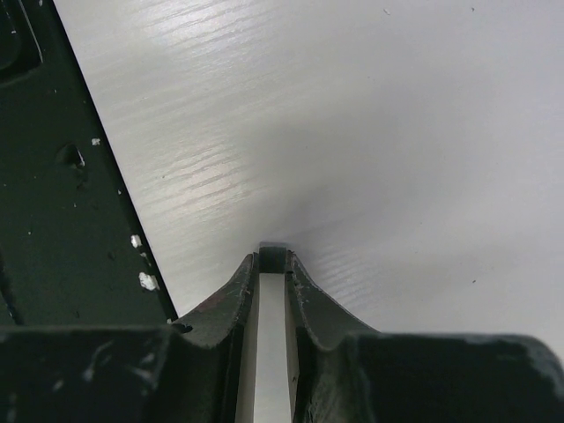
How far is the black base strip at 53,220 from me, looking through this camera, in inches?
5.7 in
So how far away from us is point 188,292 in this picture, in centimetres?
15.2 cm
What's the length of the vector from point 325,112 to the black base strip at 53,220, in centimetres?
12.3 cm
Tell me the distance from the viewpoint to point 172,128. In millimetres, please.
143 mm
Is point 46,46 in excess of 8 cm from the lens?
Yep
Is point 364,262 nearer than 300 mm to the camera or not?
Yep
